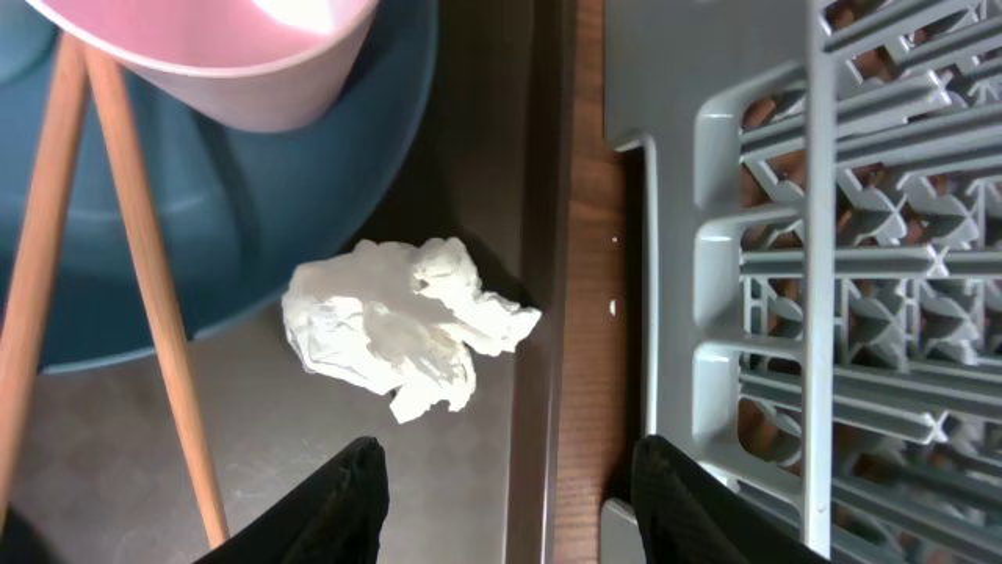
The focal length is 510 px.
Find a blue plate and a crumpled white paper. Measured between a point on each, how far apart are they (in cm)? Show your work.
Blue plate: at (313, 220), depth ≈ 16.0 cm
Crumpled white paper: at (404, 328), depth ≈ 15.5 cm
Difference across the image ≈ 4.5 cm
Depth difference = 16.0 - 15.5 = 0.5 cm
Straight-line distance = √(difference across the image² + depth difference²) = √(4.5² + 0.5²) = 4.5 cm
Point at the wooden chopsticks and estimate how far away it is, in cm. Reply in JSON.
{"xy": [154, 314], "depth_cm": 12.3}
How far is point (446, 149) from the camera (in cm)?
19.9
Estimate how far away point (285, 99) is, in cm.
12.8
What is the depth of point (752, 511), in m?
0.066
